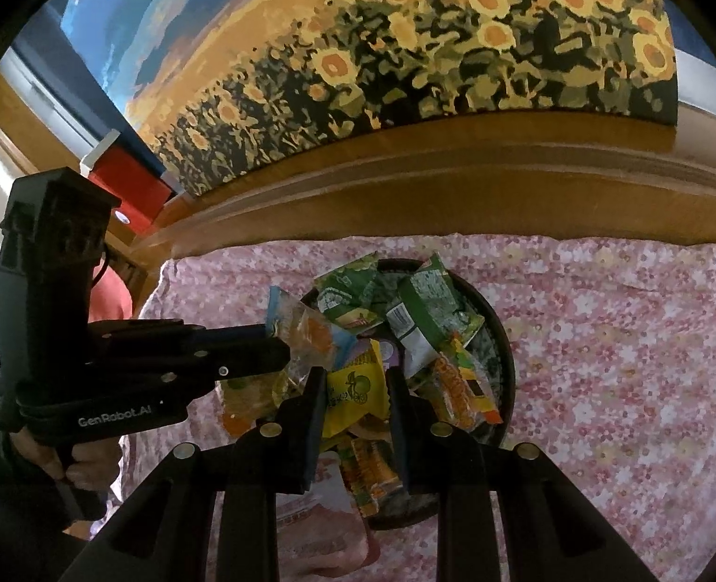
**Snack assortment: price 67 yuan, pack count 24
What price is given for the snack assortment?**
67 yuan

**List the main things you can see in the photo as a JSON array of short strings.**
["black grippers", "round dark tray", "snack-like packets", "floral cloth", "sunflower picture", "red box", "person's hand"]

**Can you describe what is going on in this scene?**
Two black grippers reach over a round dark tray of small colourful packets resting on a floral cloth. A hand holds the gripper on the left. Behind the cloth there is a wooden ledge with a picture of a sunflower field.

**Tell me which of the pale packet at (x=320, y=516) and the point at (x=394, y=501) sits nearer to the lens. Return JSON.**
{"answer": "pale packet at (x=320, y=516)"}

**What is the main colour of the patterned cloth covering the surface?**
Pink

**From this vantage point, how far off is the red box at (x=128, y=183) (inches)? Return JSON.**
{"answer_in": 16.1}

